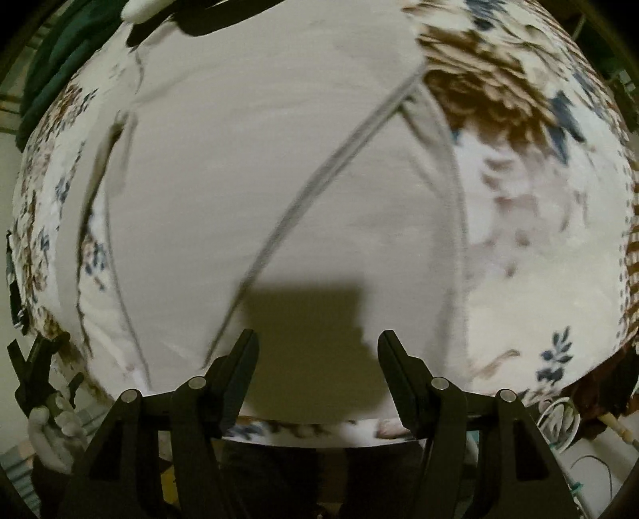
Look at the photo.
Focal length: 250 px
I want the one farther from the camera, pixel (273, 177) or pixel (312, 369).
Pixel (312, 369)
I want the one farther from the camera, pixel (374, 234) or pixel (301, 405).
Pixel (301, 405)
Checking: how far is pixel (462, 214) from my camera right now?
Around 13.1 cm
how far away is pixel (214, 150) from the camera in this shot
Around 14.2 cm
